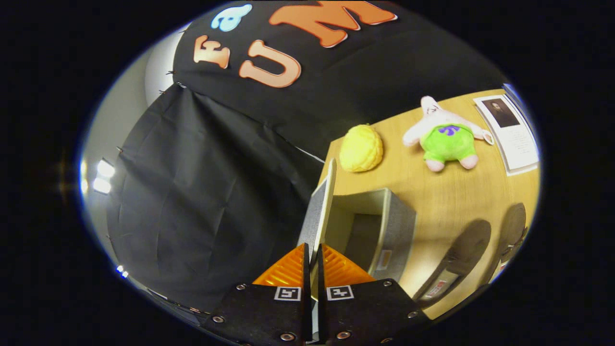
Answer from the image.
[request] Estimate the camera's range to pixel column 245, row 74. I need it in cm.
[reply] 58.8 cm.
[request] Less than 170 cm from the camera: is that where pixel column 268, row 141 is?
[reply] Yes.
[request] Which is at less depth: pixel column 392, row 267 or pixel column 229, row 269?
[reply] Pixel column 392, row 267.
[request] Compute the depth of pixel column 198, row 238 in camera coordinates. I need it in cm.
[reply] 68.0 cm.
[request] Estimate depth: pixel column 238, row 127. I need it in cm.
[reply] 89.2 cm.
